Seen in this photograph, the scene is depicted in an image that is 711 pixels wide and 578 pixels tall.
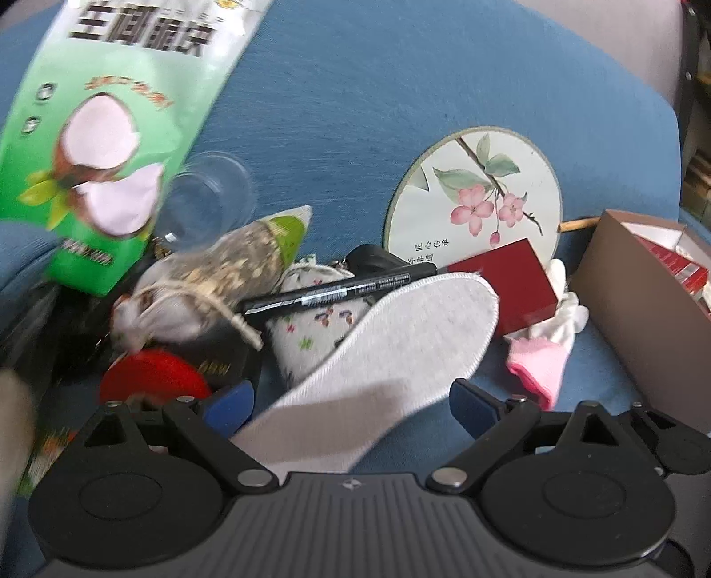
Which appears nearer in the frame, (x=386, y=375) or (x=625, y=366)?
(x=386, y=375)

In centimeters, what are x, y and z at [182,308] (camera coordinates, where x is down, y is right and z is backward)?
(0.4, -8.5, -15.3)

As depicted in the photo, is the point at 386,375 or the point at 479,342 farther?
the point at 479,342

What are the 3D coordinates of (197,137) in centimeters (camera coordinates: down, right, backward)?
(-11.7, -10.8, -19.7)

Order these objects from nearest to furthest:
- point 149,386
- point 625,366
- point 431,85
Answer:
point 149,386 < point 431,85 < point 625,366

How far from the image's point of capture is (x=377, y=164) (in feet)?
0.780

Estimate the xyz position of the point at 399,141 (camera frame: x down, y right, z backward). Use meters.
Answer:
(-0.123, 0.038, -0.233)

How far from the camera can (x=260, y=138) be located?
0.211m

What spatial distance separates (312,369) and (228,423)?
0.270 feet

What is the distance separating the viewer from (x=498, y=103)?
0.232 m

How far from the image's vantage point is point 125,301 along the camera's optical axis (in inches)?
5.69

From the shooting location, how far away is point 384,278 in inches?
8.76

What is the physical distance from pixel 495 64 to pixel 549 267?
205 millimetres

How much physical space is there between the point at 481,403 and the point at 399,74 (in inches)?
9.26

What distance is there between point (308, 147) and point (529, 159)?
201 mm

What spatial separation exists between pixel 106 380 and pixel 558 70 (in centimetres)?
45.9

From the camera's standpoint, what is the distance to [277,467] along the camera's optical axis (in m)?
0.156

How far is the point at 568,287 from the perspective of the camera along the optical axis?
348mm

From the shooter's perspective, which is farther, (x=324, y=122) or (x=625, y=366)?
(x=625, y=366)

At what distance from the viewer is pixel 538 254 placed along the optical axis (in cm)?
30.9

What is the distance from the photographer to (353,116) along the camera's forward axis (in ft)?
0.717

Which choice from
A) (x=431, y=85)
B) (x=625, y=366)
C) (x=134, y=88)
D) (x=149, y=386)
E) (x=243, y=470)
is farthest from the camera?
(x=625, y=366)

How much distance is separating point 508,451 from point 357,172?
0.219 meters
